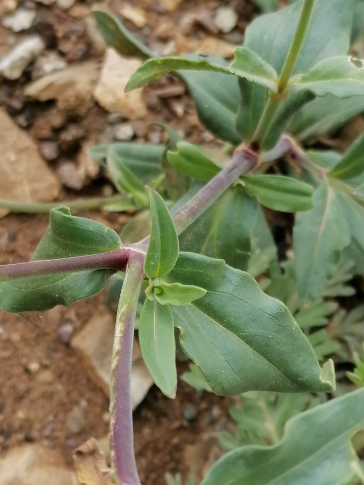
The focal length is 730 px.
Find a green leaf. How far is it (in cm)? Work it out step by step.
Location: (242, 333)
Endpoints: (172, 271), (322, 390)
Span in the image = √((322 − 172)² + (390 − 271)²) = 191 px
Actual span ≈ 5.9 cm
Distance from the camera = focal length × actual span / span in the image = 730 × 5.9 / 191 = 22.5 cm
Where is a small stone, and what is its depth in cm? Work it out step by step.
Location: (67, 87)
Endpoints: (26, 94), (95, 82)
Span in the image = √((95 − 26)² + (94 − 82)²) = 70 px
Actual span ≈ 3.1 cm
Distance from the camera = focal length × actual span / span in the image = 730 × 3.1 / 70 = 32.3 cm
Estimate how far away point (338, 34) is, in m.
0.27
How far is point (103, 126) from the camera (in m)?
0.33
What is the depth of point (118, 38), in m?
0.28
